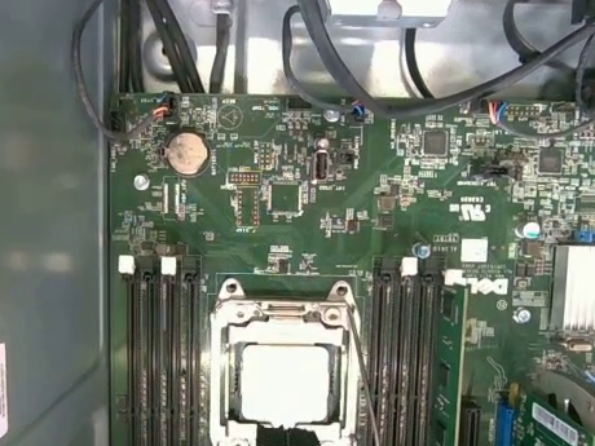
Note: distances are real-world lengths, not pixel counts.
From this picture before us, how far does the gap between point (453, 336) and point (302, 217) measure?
0.302 ft

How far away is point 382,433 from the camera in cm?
26.6

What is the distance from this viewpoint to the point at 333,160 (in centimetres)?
26.1

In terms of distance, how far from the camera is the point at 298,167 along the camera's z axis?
261mm

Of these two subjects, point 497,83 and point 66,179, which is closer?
point 66,179

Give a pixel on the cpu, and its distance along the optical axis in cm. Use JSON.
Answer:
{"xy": [291, 383], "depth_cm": 25.5}

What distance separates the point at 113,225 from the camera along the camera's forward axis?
0.256 metres

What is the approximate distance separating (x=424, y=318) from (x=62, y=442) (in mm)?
179

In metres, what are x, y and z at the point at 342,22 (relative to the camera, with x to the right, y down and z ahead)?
(0.015, -0.070, 0.186)

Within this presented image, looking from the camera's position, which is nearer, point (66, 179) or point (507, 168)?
point (66, 179)

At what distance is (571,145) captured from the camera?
0.884ft

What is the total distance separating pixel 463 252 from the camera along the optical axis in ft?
0.876

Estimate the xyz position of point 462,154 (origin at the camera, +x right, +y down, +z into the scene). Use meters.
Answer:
(0.082, -0.034, 0.266)

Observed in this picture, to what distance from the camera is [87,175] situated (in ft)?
0.760

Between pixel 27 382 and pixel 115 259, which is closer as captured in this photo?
pixel 27 382

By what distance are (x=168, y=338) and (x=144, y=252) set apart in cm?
4.6

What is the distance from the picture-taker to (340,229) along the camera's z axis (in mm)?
263

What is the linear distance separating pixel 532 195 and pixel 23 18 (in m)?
0.238
